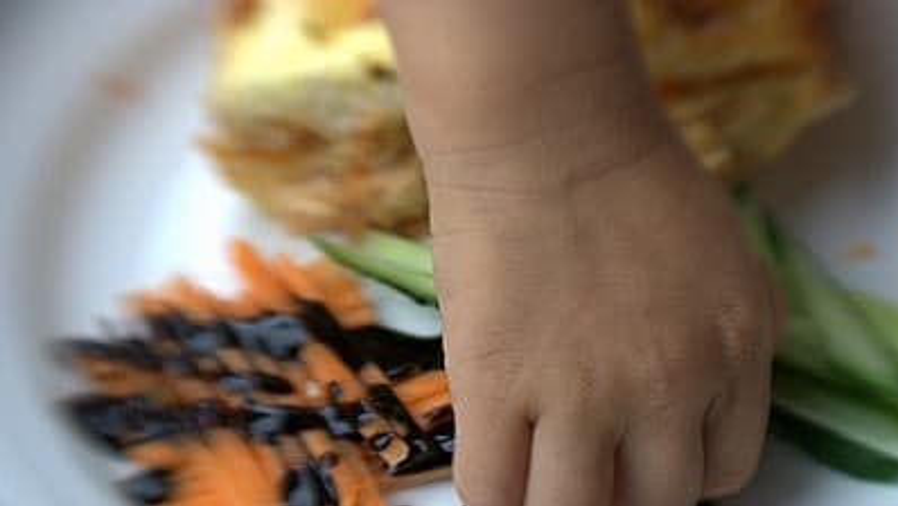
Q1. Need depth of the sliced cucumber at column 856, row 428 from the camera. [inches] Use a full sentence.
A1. In camera coordinates, the sliced cucumber at column 856, row 428 has a depth of 16.2 in.

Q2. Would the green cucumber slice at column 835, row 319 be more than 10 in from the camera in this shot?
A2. yes

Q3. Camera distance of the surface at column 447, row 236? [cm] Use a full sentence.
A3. Relative to the camera, the surface at column 447, row 236 sits at a depth of 36.8 cm.

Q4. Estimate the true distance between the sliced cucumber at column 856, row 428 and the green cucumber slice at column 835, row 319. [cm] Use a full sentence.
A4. Measured point to point, the sliced cucumber at column 856, row 428 and the green cucumber slice at column 835, row 319 are 2.7 cm apart.

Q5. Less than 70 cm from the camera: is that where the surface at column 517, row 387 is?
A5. yes

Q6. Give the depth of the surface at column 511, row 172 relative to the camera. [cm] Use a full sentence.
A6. In camera coordinates, the surface at column 511, row 172 has a depth of 36.0 cm.

